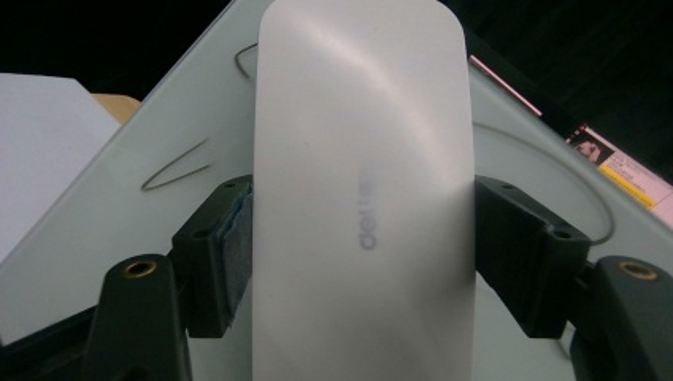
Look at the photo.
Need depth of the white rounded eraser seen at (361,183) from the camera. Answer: 4 in
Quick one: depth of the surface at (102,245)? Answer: 5 in
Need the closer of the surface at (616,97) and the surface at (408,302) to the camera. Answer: the surface at (408,302)
